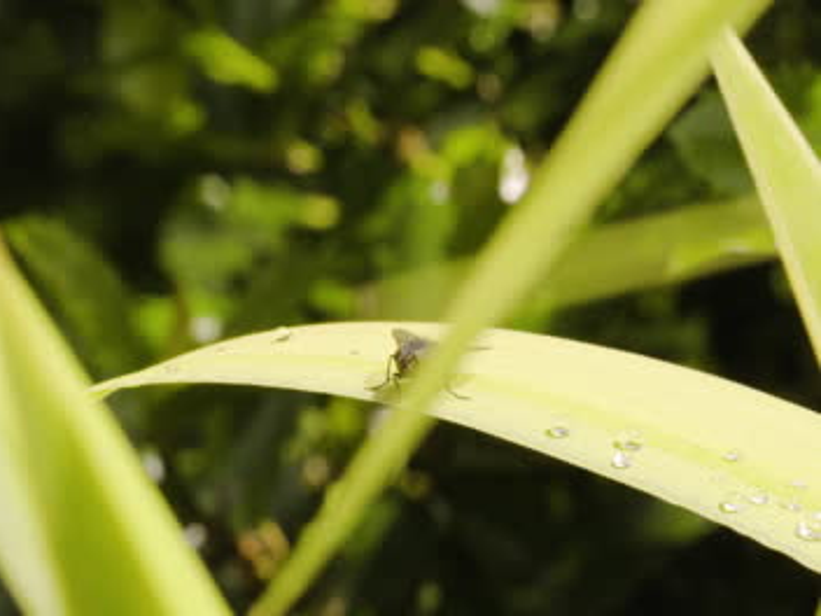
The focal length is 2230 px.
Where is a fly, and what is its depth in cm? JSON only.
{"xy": [407, 360], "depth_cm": 24.1}
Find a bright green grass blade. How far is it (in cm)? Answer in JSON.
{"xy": [607, 262], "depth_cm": 32.3}
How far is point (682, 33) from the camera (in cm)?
16.8
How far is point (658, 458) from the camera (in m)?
0.217
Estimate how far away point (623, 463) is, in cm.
21.5
